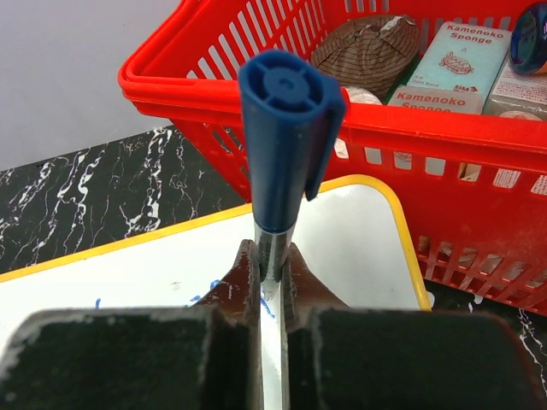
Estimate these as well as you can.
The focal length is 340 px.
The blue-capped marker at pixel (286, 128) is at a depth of 48 mm.
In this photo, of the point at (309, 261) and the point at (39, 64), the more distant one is the point at (39, 64).
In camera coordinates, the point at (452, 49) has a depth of 331 mm.
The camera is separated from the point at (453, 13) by 354 mm.
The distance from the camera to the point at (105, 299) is 226 mm.
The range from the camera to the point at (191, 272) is 215 mm.
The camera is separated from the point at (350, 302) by 196 mm.
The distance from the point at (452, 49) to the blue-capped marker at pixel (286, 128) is 364 mm.
